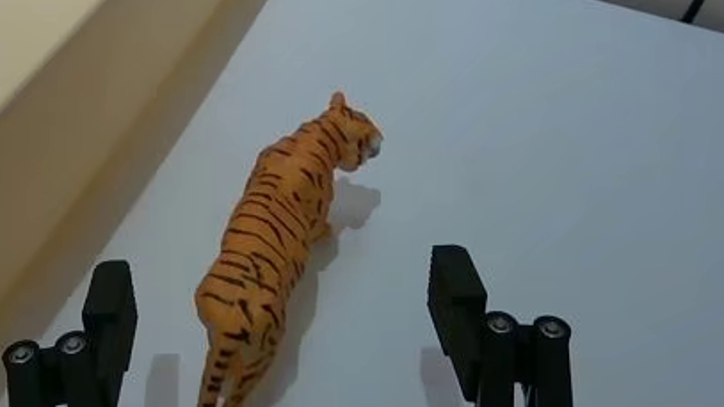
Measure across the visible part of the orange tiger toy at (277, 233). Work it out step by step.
True size ≈ 9.5 cm
Endpoints: (199, 390), (345, 100)
Size in pixels = √((345 − 199)² + (390 − 100)²) = 325 px
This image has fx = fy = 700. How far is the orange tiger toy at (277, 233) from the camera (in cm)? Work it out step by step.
Depth = focal length × true size / size in pixels = 700 × 9.5 / 325 = 20.5 cm
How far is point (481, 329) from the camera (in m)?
0.149
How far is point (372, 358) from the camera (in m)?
0.221
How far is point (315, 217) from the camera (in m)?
0.205
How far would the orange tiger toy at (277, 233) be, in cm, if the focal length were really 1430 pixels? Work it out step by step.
Depth = focal length × true size / size in pixels = 1430 × 9.5 / 325 = 41.8 cm
